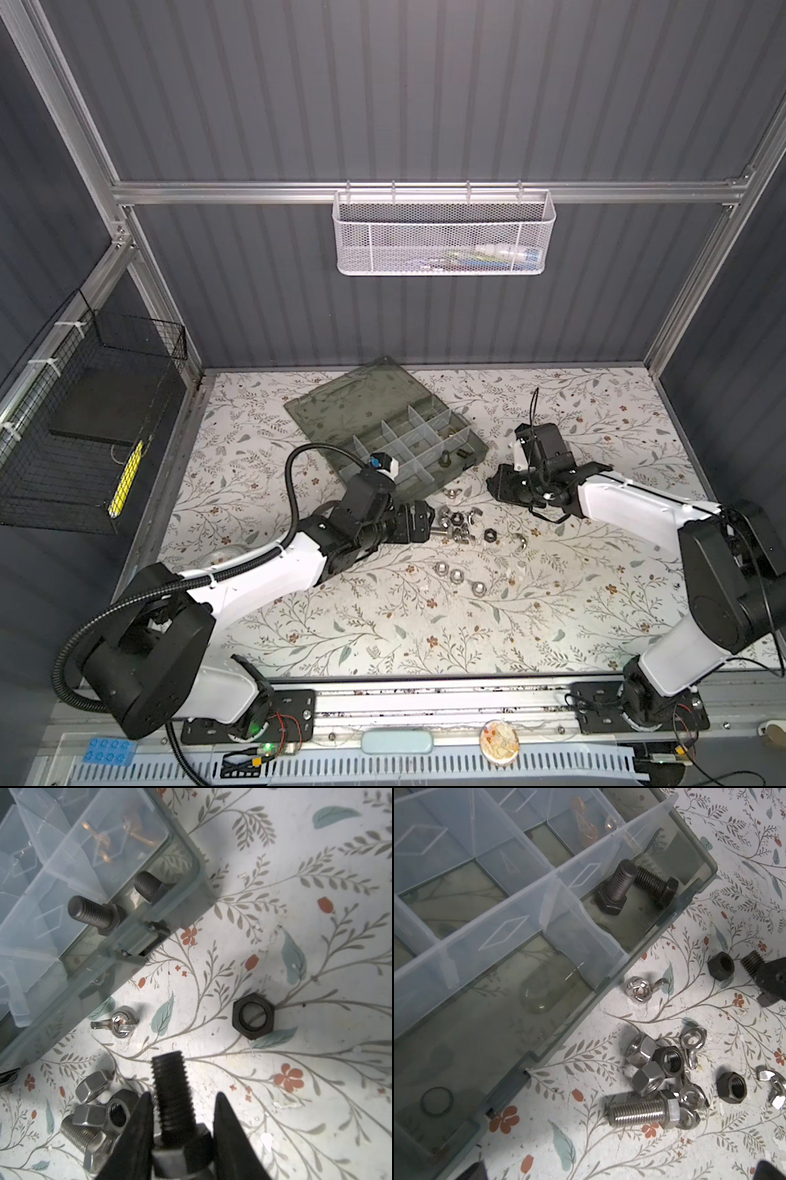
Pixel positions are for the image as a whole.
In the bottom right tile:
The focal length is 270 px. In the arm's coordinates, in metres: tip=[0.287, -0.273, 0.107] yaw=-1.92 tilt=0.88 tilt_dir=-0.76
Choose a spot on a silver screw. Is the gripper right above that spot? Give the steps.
Silver screw: pixel (638, 1111)
Going straight down, the gripper lands at: (558, 1150)
Gap right in the image ≈ 0.049 m
Gap up in the image ≈ 0.022 m
Image right, in the arm's axes = (cos(yaw), sin(yaw)) = (cos(-1.92), sin(-1.92)) = (-0.342, -0.940)
Image up, in the arm's axes = (-sin(yaw), cos(yaw)) = (0.940, -0.342)
Move = gap right × image right + gap up × image up = 0.049 × (-0.342, -0.940) + 0.022 × (0.940, -0.342) = (0.004, -0.054) m
New position = tip + move = (0.287, -0.273) + (0.004, -0.054) = (0.291, -0.327) m
Length of the move = √(0.004² + (-0.054)²) = 0.054 m
Lined up (within 0.02 m)? 0.054 ≥ 0.02, so no
